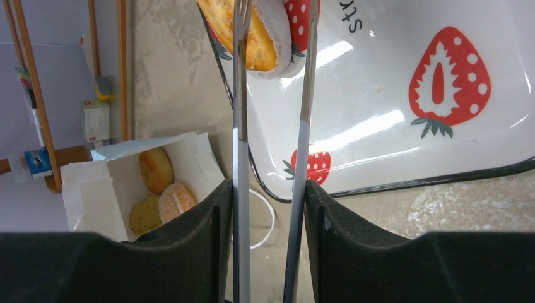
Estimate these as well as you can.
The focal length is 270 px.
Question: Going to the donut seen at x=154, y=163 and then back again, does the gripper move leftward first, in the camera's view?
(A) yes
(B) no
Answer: (A)

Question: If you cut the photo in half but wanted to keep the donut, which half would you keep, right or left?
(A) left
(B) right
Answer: (A)

